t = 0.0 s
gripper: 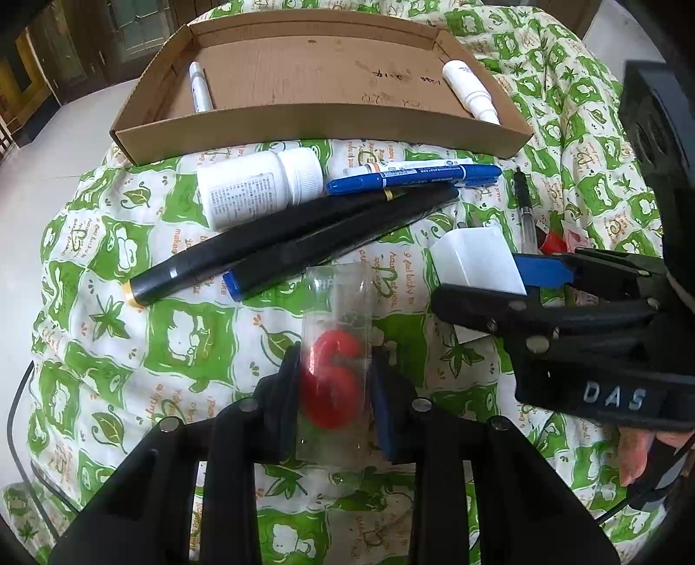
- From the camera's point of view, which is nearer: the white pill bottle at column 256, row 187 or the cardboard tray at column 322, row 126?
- The white pill bottle.
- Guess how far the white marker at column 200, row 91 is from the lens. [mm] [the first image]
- 143 mm.
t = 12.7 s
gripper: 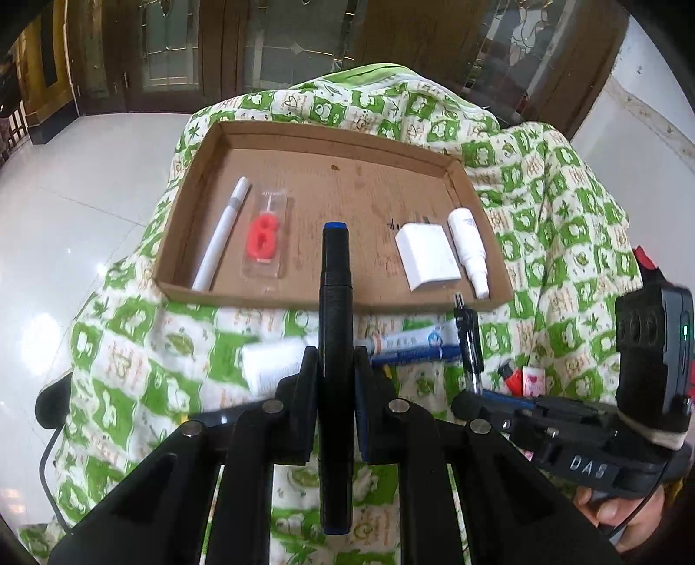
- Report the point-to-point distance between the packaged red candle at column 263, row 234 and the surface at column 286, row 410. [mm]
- 158 mm.
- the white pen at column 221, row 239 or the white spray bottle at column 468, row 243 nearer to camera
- The white pen.
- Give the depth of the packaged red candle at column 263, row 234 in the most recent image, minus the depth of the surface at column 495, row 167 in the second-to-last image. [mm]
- 53 mm.
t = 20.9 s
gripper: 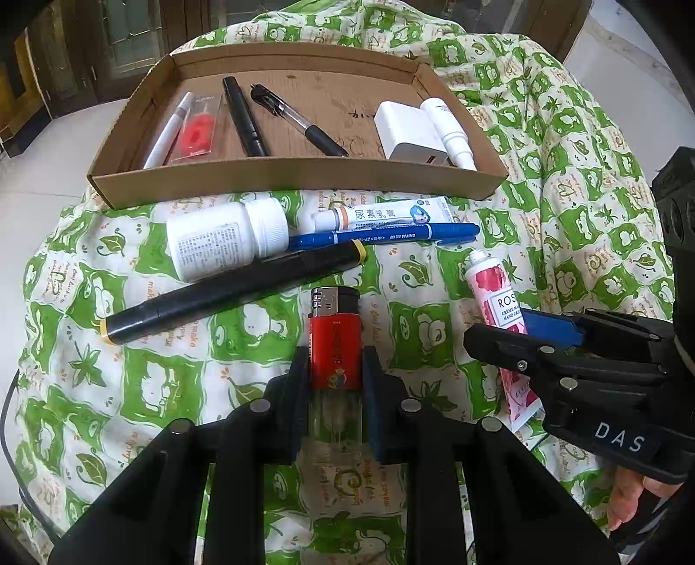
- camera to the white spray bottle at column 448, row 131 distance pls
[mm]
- 189 mm.
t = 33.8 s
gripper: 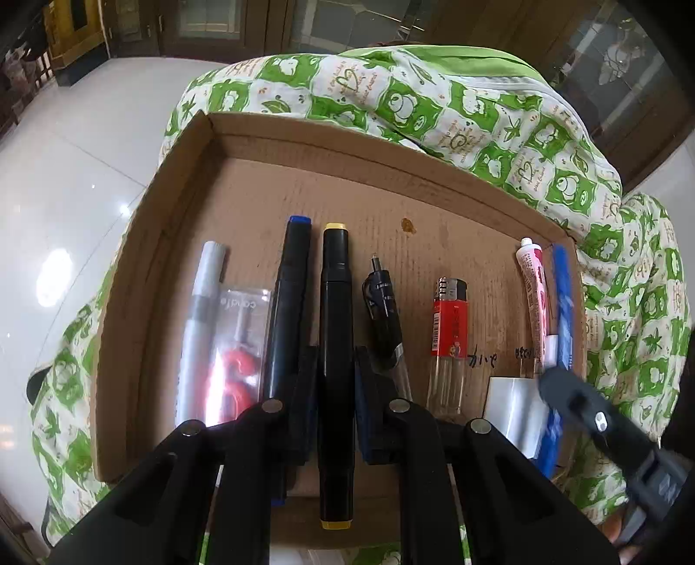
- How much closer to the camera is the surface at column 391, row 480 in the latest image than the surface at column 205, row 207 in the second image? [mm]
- 101 mm.
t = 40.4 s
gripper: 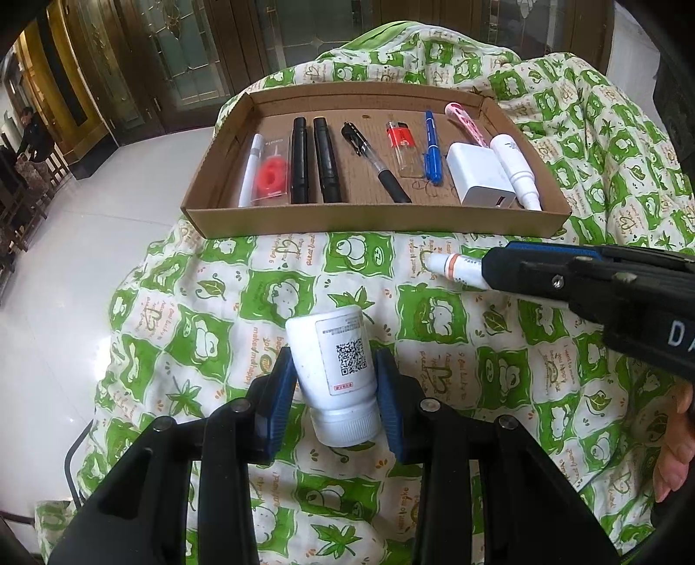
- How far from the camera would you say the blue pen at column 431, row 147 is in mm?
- 210 mm.
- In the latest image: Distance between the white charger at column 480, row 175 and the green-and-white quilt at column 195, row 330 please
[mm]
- 224 mm.
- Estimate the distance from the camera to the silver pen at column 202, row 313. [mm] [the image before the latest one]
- 111 mm.
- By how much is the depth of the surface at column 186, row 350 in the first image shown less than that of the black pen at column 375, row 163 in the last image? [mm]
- 101 mm.
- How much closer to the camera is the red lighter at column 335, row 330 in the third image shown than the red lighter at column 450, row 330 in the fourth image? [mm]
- 24 mm.
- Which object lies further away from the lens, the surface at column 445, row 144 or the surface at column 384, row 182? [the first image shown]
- The surface at column 445, row 144.
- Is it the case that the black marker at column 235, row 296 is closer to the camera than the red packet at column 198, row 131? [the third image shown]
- Yes.
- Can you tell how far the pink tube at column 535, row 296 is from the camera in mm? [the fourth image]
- 151 mm.
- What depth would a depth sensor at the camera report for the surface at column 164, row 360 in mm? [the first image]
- 100 mm.
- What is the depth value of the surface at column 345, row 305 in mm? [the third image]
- 118 mm.
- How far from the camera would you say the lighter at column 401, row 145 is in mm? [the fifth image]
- 210 mm.
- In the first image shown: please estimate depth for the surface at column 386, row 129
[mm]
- 147 mm.
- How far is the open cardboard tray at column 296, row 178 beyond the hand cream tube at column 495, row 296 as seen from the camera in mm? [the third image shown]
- 28 mm.
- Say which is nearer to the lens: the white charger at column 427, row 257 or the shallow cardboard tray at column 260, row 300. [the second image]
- The shallow cardboard tray.
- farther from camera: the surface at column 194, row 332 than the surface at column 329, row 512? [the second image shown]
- Yes.
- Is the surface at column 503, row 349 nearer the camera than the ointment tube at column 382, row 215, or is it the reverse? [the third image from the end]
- The surface at column 503, row 349.
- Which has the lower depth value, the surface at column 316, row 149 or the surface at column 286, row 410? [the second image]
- The surface at column 286, row 410.
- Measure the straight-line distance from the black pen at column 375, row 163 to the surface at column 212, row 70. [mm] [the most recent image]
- 1457 mm.
